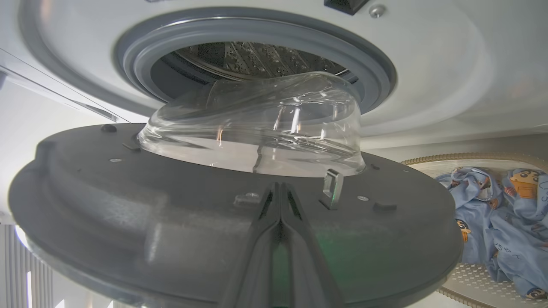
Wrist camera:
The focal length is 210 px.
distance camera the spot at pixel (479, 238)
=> About 362 mm
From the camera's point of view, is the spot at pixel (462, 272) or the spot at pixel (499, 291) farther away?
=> The spot at pixel (462, 272)
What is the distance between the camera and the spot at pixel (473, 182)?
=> About 381 mm
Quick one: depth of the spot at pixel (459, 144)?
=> About 379 mm
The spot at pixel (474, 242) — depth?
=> About 370 mm
